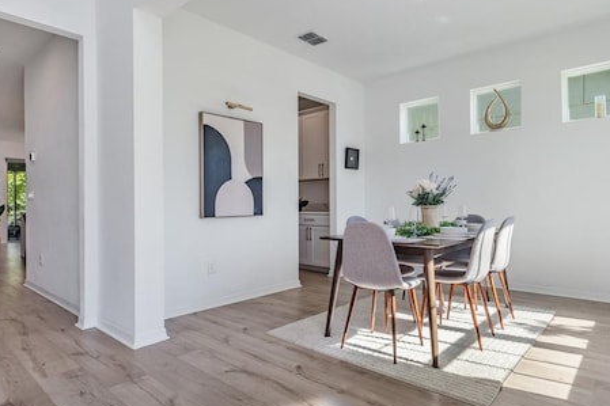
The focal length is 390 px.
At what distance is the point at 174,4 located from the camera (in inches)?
104

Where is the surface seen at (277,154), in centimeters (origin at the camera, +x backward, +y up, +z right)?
(-444, 55, -31)

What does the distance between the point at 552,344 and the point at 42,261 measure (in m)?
4.74

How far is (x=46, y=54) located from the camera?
155 inches

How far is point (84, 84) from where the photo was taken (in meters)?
3.01

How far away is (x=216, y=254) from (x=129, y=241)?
45.8 inches

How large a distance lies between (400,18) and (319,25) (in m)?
0.76

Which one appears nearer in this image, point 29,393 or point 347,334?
point 29,393

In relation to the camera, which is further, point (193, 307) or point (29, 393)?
point (193, 307)

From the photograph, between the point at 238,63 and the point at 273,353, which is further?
the point at 238,63

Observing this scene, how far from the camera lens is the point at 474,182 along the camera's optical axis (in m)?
4.70

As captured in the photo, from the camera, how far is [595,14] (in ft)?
12.3

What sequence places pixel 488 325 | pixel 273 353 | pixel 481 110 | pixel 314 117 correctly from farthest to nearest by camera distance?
1. pixel 314 117
2. pixel 481 110
3. pixel 488 325
4. pixel 273 353

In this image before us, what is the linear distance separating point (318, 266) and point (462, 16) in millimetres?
3560

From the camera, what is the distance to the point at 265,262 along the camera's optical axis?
4.32 metres

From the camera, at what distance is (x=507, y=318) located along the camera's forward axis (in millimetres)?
3378

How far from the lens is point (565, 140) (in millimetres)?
4141

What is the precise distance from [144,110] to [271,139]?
1789mm

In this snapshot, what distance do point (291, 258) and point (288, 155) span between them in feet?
3.99

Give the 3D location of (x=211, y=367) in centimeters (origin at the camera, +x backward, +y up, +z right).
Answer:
(-235, -99, -57)

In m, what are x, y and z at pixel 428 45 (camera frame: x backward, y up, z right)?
(-4.39, 1.75, 1.37)

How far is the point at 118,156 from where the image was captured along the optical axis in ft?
9.25

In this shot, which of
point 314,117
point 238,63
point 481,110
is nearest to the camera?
point 238,63
